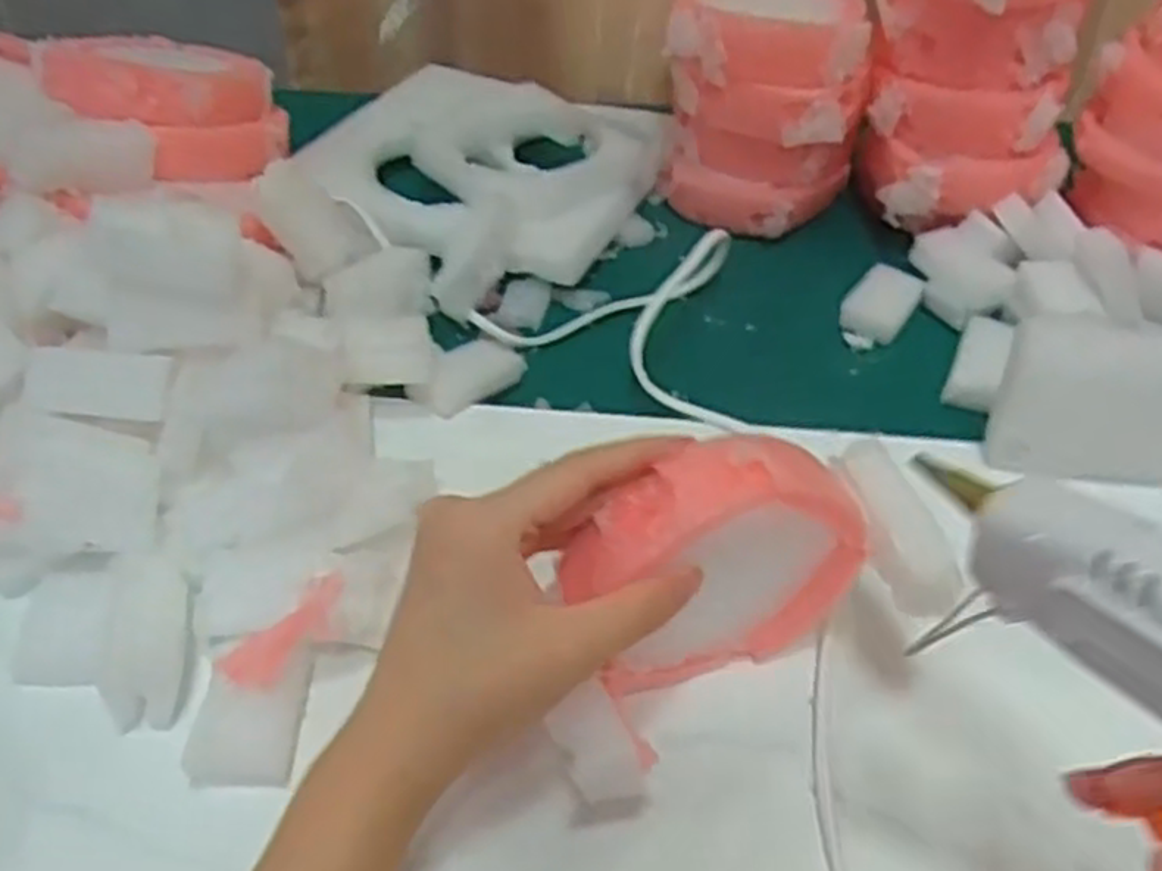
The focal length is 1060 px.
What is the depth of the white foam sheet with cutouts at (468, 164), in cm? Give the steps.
Edge pixels: (309, 142), (631, 214)
Physical size ≈ 18.1 cm
Size in pixels = √((631 − 309)² + (214 − 142)²) = 330 px
Depth = focal length × physical size ÷ size in pixels = 1060 × 18.1 ÷ 330 = 58.1 cm
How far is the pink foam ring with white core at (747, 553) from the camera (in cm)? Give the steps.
Edge pixels: (566, 602), (829, 472)
Physical size ≈ 9.6 cm
Size in pixels = √((829 − 566)² + (602 − 472)²) = 293 px
Depth = focal length × physical size ÷ size in pixels = 1060 × 9.6 ÷ 293 = 34.7 cm
